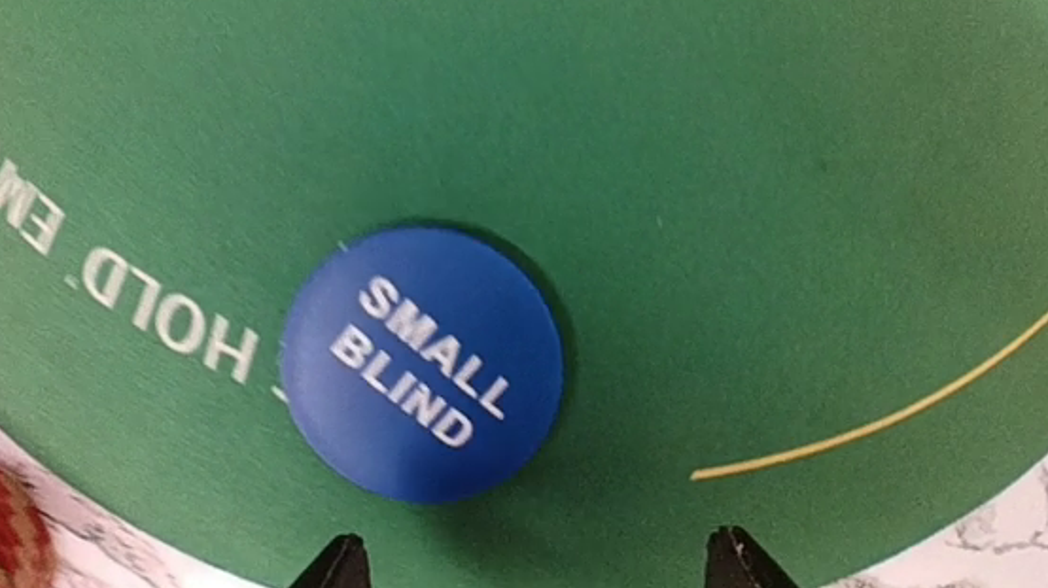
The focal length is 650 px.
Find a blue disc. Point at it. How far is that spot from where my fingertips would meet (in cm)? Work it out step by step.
Where the fingertips would meet: pixel (540, 568), depth ~ 9.4 cm
Blue disc: pixel (424, 356), depth ~ 10.6 cm
Ahead = object depth - fingertip depth = 10.6 - 9.4 = 1.2 cm
Right of the fingertips ~ -1.9 cm
Down from the fingertips ~ -3.2 cm
Distance = sqrt(ahead**2 + right**2 + down**2) = sqrt(1.2**2 + (-1.9)**2 + (-3.2)**2) = 3.9 cm
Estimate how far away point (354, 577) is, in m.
0.085
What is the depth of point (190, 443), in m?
0.108
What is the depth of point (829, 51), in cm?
11.0
